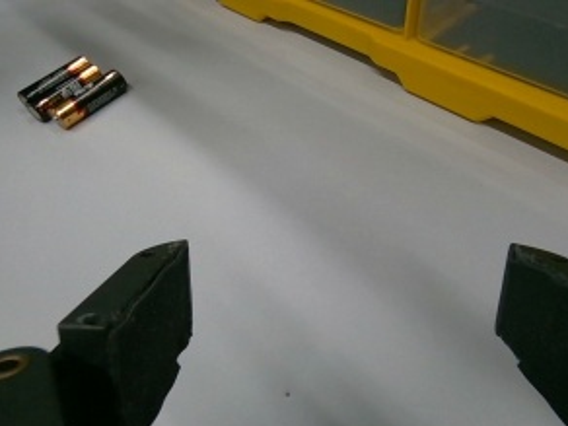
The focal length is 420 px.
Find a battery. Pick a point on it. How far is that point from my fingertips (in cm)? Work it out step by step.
Where the fingertips would meet: at (336, 258), depth ≈ 11.2 cm
Battery: at (109, 86), depth ≈ 26.8 cm
Forward = object depth - fingertip depth = 26.8 - 11.2 = 15.6 cm
Right of the fingertips ≈ -13.2 cm
Down from the fingertips ≈ -10.0 cm
Straight-line distance = sqrt(forward^2 + right^2 + down^2) = sqrt(15.6^2 + (-13.2)^2 + (-10.0)^2) = 22.8 cm
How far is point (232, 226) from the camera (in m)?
0.199
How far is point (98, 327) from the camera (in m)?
0.062
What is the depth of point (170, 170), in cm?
22.7
